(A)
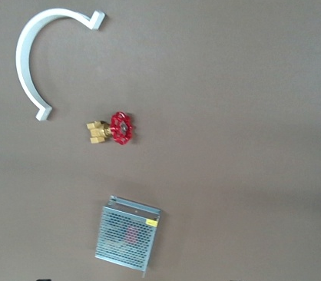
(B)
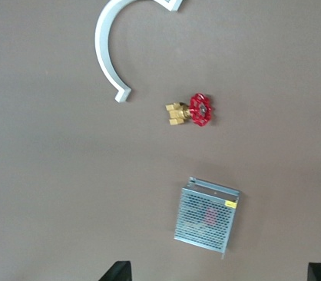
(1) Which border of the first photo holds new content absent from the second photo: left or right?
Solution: right
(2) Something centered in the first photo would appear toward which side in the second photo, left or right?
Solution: right
